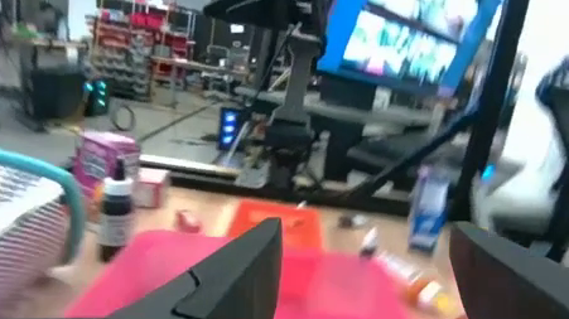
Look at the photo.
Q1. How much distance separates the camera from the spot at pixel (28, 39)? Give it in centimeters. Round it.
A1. 362

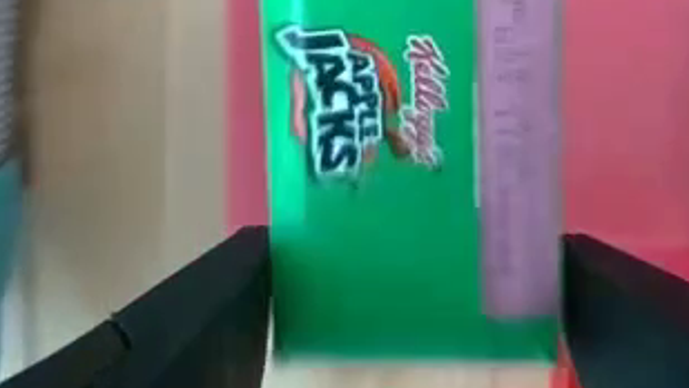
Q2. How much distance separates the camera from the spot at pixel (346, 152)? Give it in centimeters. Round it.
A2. 9

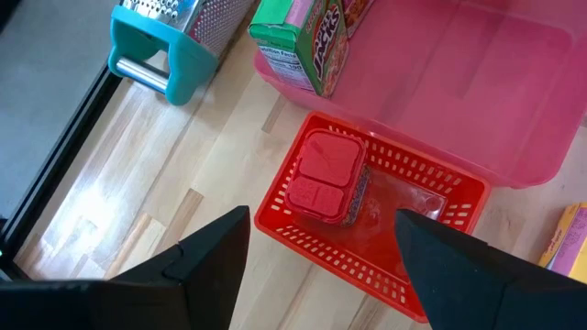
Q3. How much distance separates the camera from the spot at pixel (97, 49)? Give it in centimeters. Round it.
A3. 145

